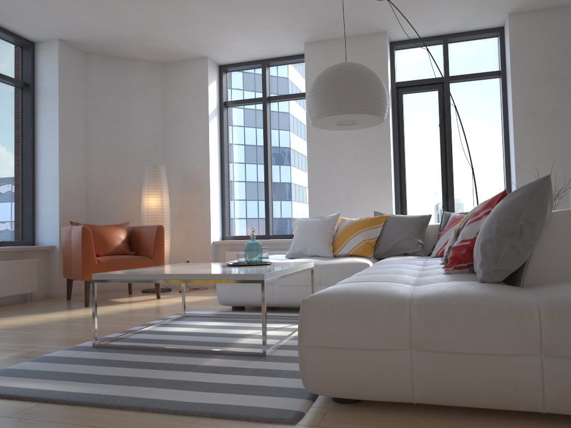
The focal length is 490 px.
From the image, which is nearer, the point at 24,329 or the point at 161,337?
the point at 161,337

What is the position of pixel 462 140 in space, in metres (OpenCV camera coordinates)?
(2.12, -0.88, 5.92)

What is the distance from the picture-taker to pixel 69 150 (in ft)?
19.2

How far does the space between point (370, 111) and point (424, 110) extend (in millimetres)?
2950

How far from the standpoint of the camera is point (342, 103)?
3356 millimetres

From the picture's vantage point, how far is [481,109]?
19.3 ft

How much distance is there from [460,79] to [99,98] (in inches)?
175

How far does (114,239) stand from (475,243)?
4.13 m

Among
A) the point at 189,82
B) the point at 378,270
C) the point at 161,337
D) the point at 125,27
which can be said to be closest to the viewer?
the point at 378,270

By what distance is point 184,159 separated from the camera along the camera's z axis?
6499mm

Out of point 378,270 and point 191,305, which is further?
point 191,305

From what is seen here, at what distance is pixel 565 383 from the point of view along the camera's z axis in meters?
1.58

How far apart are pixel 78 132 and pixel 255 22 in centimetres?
252

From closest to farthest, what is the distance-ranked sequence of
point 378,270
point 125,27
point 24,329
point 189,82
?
point 378,270 → point 24,329 → point 125,27 → point 189,82

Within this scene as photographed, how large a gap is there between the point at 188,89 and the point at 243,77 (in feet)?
2.60

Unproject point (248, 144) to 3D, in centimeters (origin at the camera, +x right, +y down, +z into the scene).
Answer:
(-51, -95, 674)

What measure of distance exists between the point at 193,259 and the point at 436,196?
3.16 metres

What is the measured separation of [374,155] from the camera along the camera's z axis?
5.76 metres

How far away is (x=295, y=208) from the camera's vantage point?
6.51 m

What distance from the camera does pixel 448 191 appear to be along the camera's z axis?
5863 mm

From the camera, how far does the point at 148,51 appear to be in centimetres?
621

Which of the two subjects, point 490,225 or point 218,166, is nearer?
point 490,225

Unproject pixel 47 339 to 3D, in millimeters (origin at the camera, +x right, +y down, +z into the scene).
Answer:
(-1572, 828, 3269)
